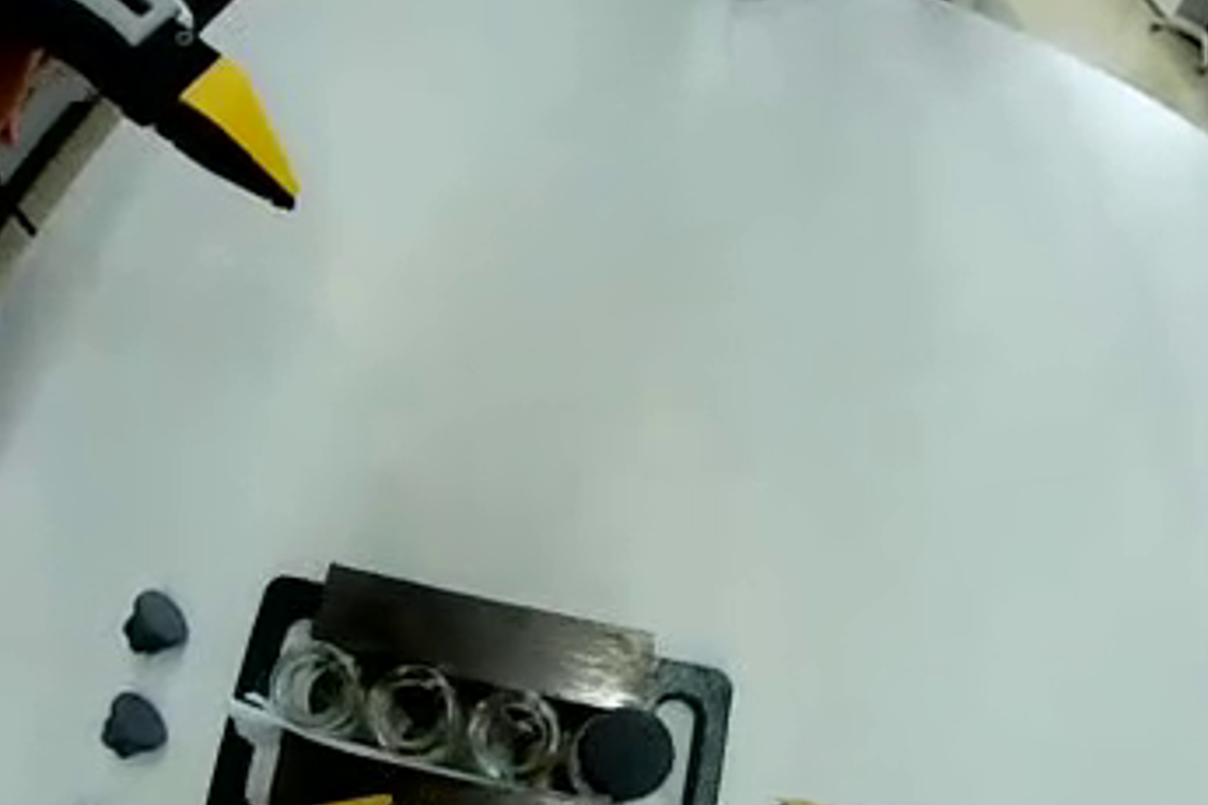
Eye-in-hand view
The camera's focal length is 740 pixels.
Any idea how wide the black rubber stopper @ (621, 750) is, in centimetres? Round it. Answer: 2
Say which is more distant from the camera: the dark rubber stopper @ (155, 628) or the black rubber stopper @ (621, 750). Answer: dark rubber stopper
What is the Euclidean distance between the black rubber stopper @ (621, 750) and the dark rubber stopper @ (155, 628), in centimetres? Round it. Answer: 14
